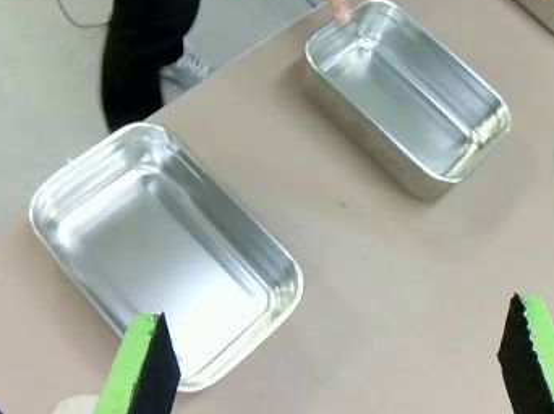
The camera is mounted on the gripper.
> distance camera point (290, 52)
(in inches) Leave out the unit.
22.2
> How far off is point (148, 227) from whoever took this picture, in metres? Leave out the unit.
0.464
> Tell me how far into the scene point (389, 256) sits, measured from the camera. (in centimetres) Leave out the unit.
49.8
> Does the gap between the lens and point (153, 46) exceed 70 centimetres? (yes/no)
yes
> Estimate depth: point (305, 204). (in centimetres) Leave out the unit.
50.2
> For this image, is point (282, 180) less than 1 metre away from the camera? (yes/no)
yes
